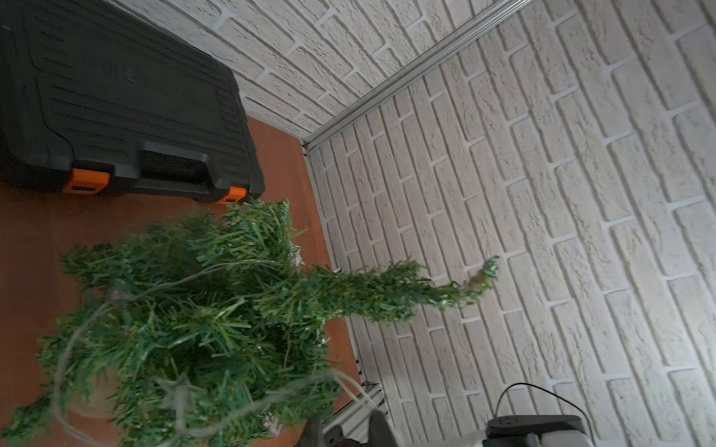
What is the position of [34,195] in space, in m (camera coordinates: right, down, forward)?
(-0.400, -0.032, 0.366)

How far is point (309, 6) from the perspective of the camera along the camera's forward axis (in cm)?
60.5

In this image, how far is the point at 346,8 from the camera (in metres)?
0.632

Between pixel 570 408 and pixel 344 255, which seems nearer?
pixel 570 408

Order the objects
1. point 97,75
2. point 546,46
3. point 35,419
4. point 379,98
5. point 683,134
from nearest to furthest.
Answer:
point 35,419
point 97,75
point 683,134
point 546,46
point 379,98

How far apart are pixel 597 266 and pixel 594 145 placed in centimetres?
22.7

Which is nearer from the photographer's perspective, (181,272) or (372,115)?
(181,272)

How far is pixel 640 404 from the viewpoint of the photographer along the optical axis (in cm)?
55.9

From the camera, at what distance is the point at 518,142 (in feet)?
2.307

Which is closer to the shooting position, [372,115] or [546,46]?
[546,46]

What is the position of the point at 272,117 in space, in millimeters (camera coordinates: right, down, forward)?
(-237, -268, 851)

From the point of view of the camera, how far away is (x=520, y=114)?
70.5cm

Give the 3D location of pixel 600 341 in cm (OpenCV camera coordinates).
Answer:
(47.9, 22.0, 59.9)

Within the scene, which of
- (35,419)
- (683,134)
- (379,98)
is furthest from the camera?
(379,98)

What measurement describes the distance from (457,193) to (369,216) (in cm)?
25.2

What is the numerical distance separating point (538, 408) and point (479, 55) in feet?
2.498

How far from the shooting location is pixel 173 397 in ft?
0.631

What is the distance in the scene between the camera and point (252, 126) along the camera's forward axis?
30.19 inches

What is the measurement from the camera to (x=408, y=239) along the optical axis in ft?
2.701

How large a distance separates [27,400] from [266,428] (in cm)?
29.1

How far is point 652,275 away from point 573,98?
1.164ft

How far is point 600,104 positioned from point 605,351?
455 mm

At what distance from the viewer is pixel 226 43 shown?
618 millimetres
